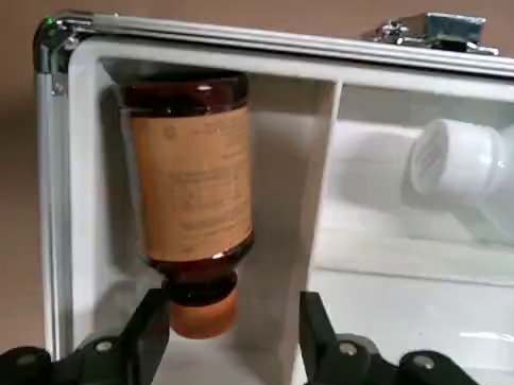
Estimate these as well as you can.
Prompt: Should you shift left or right to be lined up with the hydrogen peroxide?
Response: right

Prompt: Please give the three-axis offset from the jaws to the iodophor. Give it in centimetres.
Response: 1.1 cm to the left; 5.1 cm up; 2.5 cm back

Prompt: distance from fingertips to the open medical kit (centimetres)?
Response: 7.6 cm

Prompt: In the picture from the camera on the wrist, what's the up/down difference between the hydrogen peroxide and the gripper's direction line (centimetres)?
Response: 5.0 cm up

